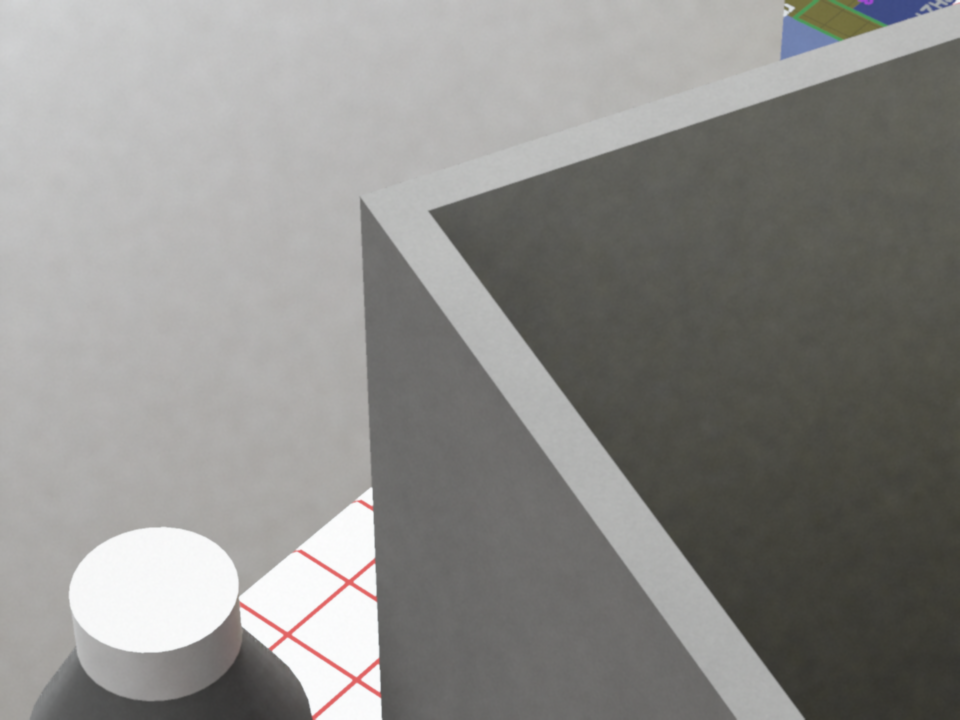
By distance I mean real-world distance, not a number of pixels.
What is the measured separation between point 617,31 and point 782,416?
2.597 ft

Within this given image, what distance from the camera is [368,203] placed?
50.0cm

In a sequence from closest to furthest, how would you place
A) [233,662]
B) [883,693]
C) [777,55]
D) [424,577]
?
[424,577] < [233,662] < [883,693] < [777,55]

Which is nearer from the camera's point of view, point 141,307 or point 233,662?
point 233,662

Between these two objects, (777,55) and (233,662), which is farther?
(777,55)

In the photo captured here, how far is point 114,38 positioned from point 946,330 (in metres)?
0.55

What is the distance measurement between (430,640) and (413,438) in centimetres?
4.5

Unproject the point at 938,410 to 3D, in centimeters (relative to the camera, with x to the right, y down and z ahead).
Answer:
(8.5, 0.9, 59.3)

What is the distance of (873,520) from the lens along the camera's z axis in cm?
60.6

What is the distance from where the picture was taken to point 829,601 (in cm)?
61.6

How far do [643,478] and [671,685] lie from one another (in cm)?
12.6

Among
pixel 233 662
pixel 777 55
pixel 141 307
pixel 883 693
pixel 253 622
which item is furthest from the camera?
pixel 777 55

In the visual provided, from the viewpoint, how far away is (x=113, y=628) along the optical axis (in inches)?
22.03

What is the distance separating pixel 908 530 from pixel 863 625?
0.03 m

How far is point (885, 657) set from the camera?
63.8cm

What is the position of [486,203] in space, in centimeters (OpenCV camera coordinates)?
(0.1, -2.5, 50.4)

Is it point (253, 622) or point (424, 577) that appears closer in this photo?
point (424, 577)

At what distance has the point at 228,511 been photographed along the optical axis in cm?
127.8

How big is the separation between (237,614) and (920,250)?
137 mm

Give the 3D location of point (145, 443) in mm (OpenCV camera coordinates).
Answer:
(-127, 32, 1209)

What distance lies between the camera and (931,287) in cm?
56.9

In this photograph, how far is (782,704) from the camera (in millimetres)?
425

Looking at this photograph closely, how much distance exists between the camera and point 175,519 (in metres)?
1.25
